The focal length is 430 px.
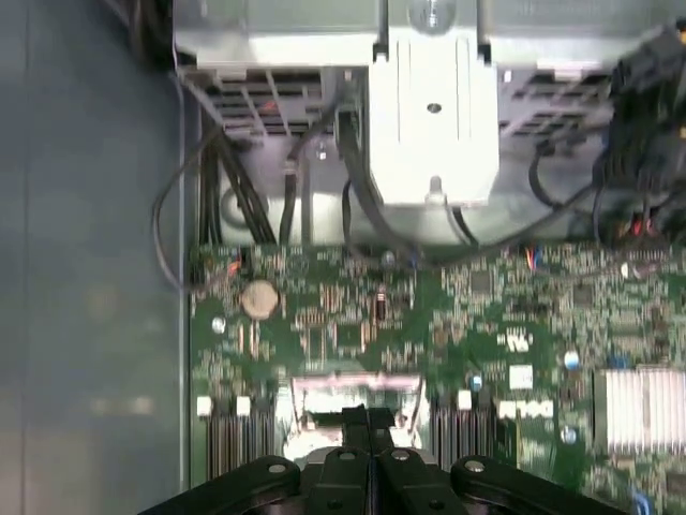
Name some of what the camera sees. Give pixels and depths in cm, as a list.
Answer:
- heatsink (643, 402): 23.2 cm

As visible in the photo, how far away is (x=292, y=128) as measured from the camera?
0.234 metres

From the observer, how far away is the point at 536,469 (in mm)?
240

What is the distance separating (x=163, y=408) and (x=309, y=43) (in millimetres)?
181

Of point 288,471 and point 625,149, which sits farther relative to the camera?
point 625,149

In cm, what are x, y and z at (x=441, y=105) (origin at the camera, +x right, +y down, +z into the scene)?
(3.7, -5.9, 15.8)

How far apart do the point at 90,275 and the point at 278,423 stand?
134mm

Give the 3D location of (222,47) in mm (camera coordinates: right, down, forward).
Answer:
(-46, -82, 160)

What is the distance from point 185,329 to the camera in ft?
0.774

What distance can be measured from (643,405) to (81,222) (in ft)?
0.937

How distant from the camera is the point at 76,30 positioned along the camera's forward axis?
0.143 m

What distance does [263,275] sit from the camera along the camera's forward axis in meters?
0.240

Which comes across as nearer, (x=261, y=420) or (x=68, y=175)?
(x=68, y=175)

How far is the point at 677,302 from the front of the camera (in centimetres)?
24.1

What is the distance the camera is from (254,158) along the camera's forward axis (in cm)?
25.9

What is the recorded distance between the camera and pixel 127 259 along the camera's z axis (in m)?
0.175

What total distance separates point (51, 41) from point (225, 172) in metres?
0.121

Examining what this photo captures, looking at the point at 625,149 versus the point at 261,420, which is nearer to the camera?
the point at 625,149
